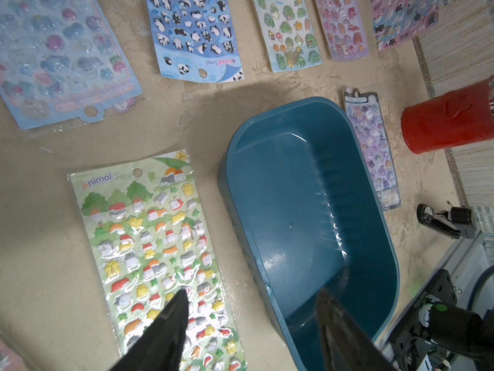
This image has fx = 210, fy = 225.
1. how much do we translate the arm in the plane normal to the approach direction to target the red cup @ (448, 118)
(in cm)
31.6 cm to the right, 1.9 cm up
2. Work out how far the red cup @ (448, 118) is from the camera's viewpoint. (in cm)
33.5 cm
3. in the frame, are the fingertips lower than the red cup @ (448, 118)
yes
